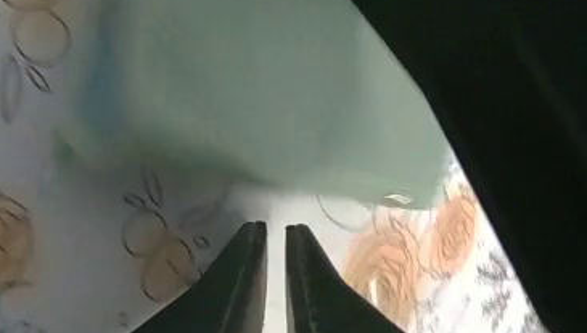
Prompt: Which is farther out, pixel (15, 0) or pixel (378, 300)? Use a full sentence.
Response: For pixel (15, 0) versus pixel (378, 300), the deeper object is pixel (378, 300).

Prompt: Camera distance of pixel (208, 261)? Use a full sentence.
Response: Along the camera's viewing axis, pixel (208, 261) is 13.9 cm out.

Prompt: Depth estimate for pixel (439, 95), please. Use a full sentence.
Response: In camera coordinates, pixel (439, 95) has a depth of 12.4 cm.

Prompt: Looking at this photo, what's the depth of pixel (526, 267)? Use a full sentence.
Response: Pixel (526, 267) appears at a camera distance of 11.2 cm.

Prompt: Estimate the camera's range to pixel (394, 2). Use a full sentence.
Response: Relative to the camera, pixel (394, 2) sits at a depth of 12.4 cm.

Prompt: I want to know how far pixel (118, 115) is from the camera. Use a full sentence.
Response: Looking through the camera, pixel (118, 115) is about 12.2 cm away.

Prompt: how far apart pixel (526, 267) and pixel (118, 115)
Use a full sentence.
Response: The straight-line distance between pixel (526, 267) and pixel (118, 115) is 7.4 cm.

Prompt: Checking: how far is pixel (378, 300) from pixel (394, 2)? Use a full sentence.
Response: Going straight from pixel (378, 300) to pixel (394, 2) covers 9.8 cm.

